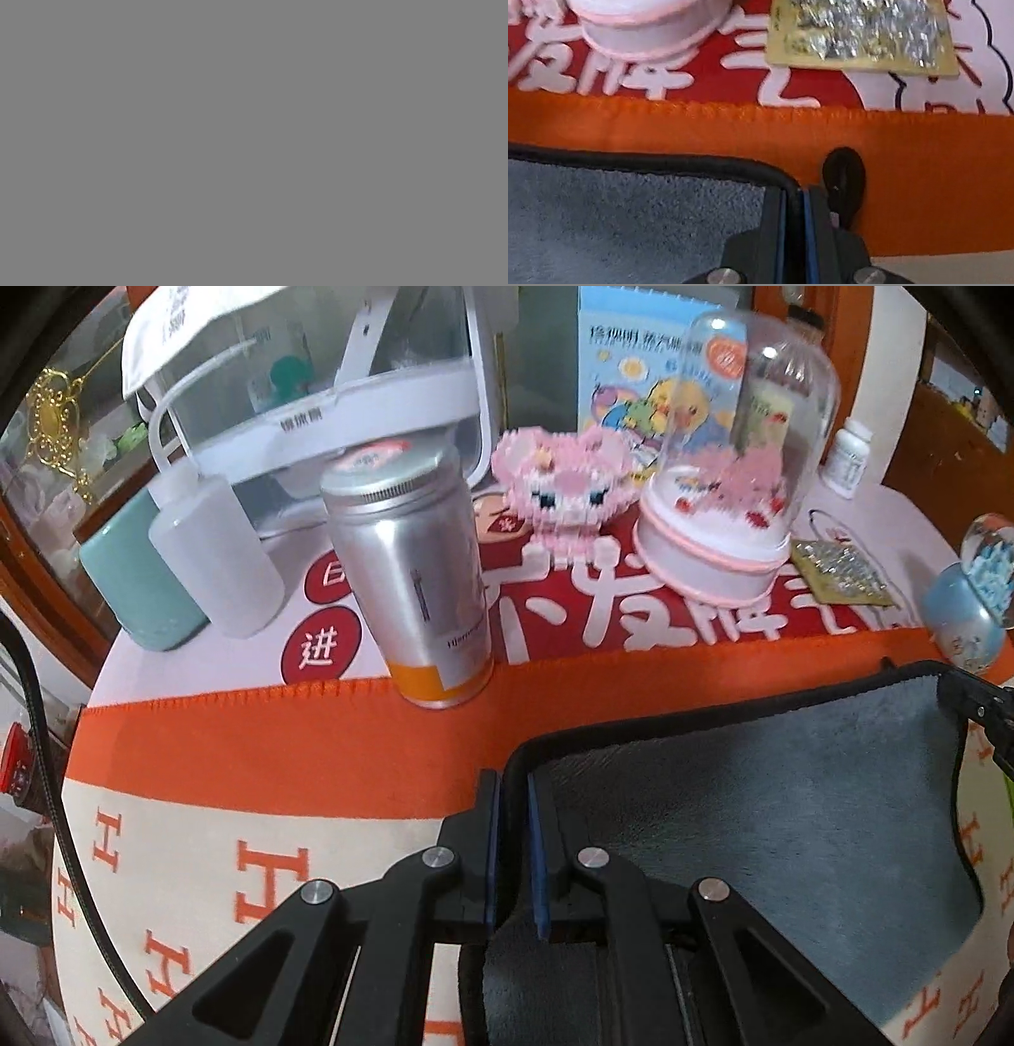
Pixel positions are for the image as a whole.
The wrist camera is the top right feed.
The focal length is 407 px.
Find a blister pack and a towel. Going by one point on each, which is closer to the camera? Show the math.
Blister pack: at (858, 31), depth ≈ 24.6 cm
Towel: at (559, 253), depth ≈ 15.3 cm
Comparison: 15.3 < 24.6
Answer: towel
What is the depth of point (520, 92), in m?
0.216
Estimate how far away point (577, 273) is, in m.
0.149
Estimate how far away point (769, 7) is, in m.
0.262
